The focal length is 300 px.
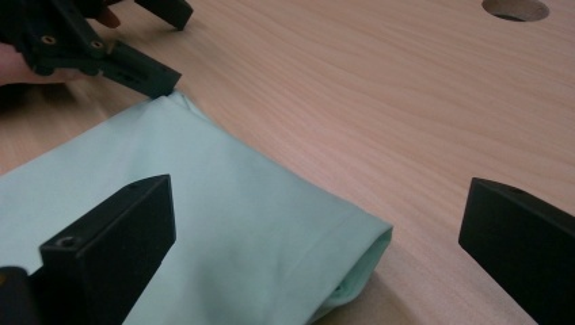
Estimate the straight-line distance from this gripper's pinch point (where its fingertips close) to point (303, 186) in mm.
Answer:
22

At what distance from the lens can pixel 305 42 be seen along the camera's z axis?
23.4 cm

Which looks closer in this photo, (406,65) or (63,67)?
(63,67)

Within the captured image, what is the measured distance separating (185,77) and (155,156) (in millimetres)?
78

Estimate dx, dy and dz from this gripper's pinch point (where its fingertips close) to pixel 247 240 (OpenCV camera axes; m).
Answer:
(-0.026, 0.027, 0.014)

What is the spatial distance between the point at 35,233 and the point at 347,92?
19.0 cm

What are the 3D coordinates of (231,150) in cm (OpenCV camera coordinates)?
(-2.9, -0.6, 15.3)

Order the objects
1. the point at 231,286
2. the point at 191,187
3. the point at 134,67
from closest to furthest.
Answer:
1. the point at 231,286
2. the point at 191,187
3. the point at 134,67

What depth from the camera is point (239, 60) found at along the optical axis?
0.226 meters

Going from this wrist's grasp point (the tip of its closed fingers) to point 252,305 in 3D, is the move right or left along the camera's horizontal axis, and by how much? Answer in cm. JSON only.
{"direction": "left", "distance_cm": 2.2}

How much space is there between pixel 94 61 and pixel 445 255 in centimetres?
20.1

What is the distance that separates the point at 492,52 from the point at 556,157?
0.321 ft

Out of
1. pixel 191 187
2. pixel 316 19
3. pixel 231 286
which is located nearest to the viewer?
pixel 231 286

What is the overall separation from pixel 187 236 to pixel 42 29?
12.9cm

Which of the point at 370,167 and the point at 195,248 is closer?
the point at 195,248

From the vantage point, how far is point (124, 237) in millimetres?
64

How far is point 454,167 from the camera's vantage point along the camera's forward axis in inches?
6.03

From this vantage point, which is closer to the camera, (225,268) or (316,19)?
(225,268)

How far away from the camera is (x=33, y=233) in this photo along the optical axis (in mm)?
145

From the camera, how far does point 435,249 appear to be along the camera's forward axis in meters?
0.127

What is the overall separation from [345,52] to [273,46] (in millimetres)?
57

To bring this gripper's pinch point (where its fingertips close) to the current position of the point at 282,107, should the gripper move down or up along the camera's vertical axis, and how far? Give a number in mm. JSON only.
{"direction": "up", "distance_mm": 42}

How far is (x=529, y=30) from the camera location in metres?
0.225

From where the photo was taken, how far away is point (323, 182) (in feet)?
0.499

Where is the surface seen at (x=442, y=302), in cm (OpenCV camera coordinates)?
(6.1, 5.5, 11.4)

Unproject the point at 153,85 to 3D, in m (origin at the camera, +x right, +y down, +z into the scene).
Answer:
(-0.085, -0.049, 0.187)

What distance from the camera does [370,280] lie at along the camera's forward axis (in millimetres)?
121
